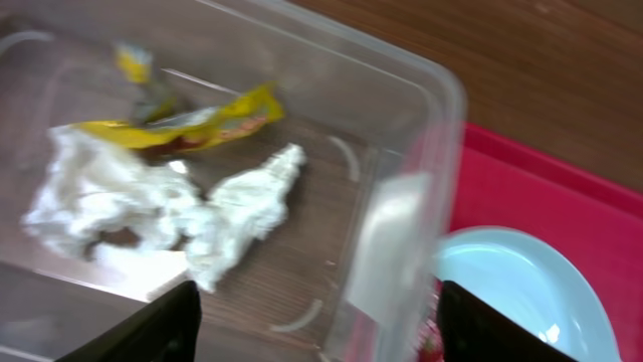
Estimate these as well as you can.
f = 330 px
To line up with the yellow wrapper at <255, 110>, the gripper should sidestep left.
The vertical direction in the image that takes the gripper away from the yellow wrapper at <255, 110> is down.
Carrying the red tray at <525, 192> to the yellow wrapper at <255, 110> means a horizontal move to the left in the frame.
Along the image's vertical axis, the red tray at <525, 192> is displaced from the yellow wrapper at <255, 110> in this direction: down.
